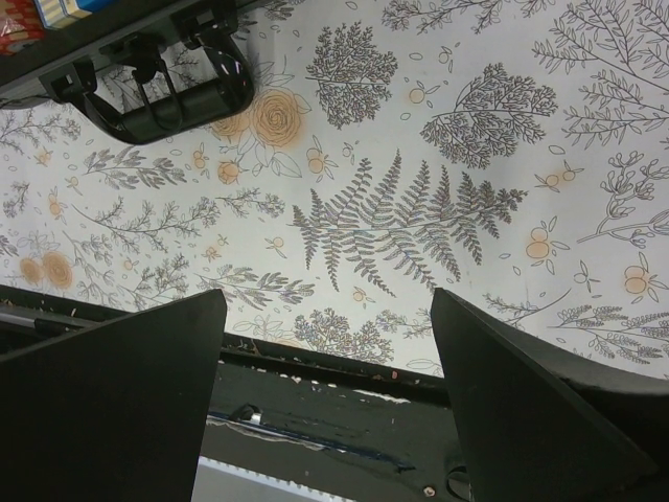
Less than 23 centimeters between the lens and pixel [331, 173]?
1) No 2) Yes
1
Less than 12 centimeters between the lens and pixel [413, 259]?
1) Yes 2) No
2
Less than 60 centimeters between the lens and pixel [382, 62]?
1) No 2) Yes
2
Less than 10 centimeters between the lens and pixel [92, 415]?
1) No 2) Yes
2
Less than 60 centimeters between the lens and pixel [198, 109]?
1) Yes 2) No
1
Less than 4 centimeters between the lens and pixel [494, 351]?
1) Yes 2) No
2
